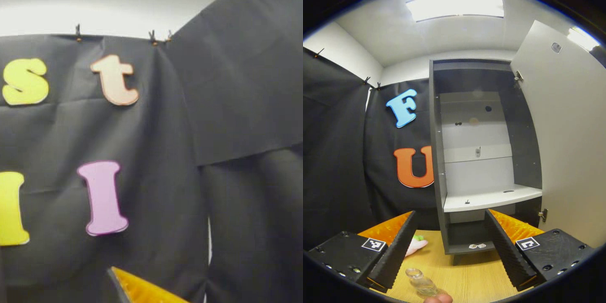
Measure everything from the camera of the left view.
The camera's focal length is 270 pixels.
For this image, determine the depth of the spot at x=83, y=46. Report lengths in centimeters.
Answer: Around 109.3 centimeters.
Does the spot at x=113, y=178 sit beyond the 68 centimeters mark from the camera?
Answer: Yes
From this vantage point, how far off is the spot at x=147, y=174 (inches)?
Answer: Somewhere near 38.5 inches.
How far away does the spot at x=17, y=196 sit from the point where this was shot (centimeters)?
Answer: It's about 75.9 centimeters away.
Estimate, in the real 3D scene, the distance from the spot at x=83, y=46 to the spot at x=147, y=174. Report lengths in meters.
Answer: Around 0.706 meters, point to point.
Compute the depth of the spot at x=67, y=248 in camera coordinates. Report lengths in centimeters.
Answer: Its depth is about 78.8 centimeters.
